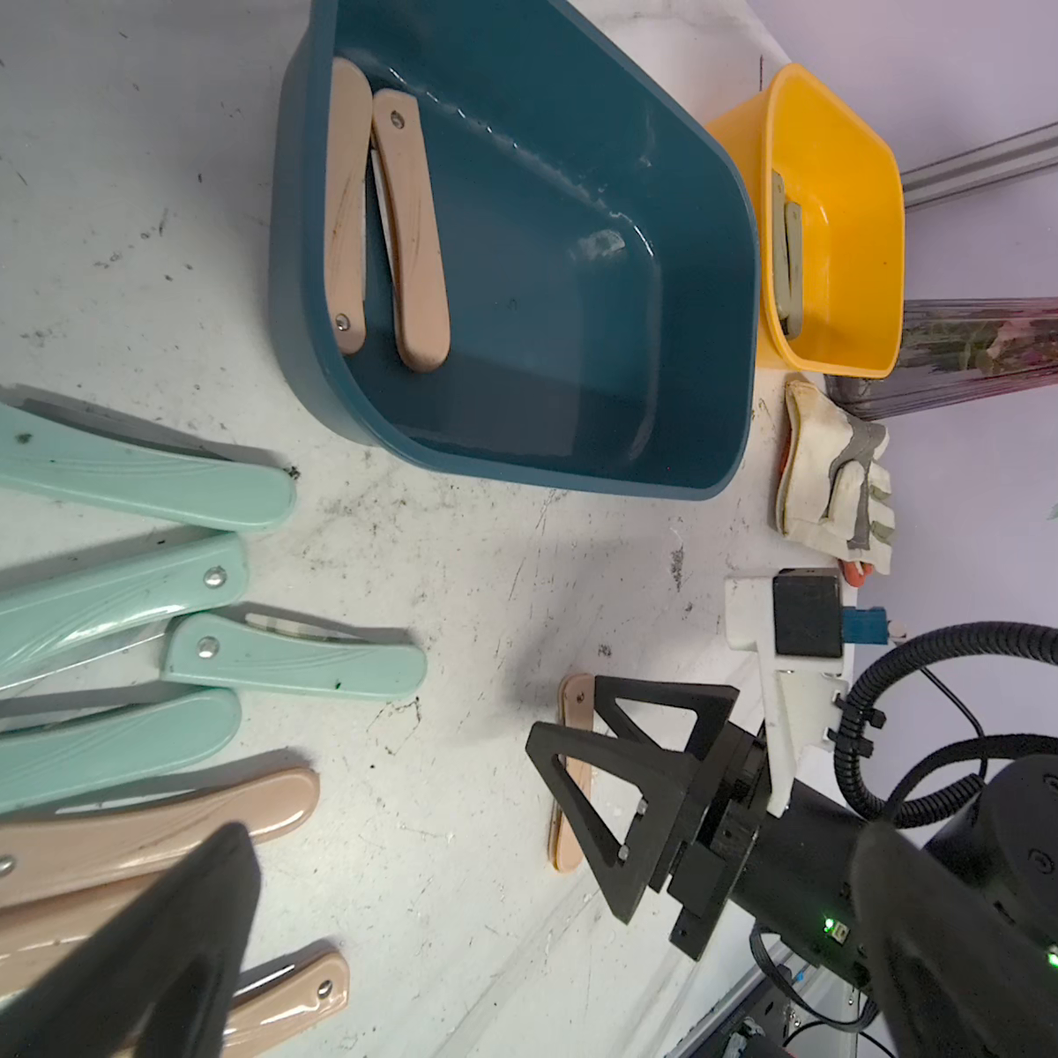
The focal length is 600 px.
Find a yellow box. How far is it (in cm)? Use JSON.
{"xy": [797, 134], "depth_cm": 41.0}
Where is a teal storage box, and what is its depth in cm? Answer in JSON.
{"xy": [591, 387], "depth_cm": 32.8}
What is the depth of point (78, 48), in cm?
17.3
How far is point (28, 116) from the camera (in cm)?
16.7
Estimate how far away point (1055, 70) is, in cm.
51.1
